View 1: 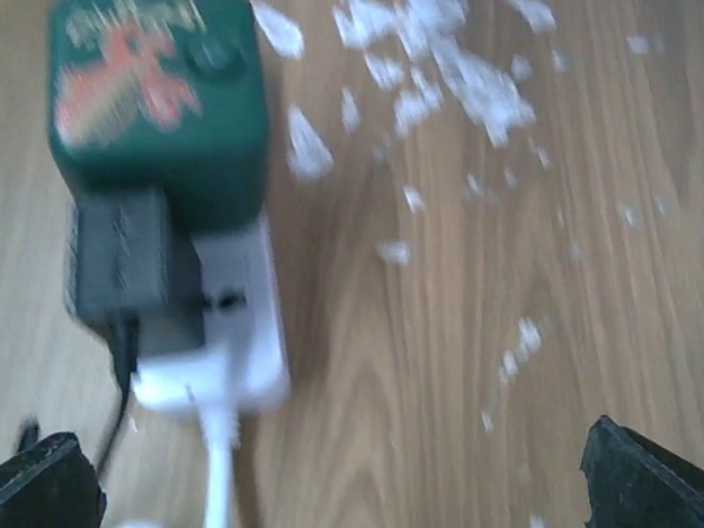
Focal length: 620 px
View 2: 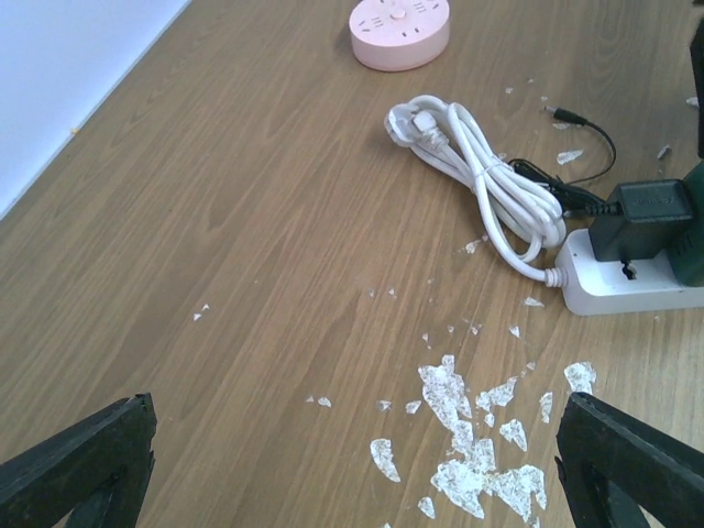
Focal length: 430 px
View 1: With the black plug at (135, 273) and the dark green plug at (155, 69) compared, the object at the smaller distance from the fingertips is the black plug.
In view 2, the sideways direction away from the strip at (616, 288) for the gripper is left.
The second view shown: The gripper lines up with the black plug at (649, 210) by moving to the right.
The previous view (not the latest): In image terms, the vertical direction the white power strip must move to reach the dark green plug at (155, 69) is up.
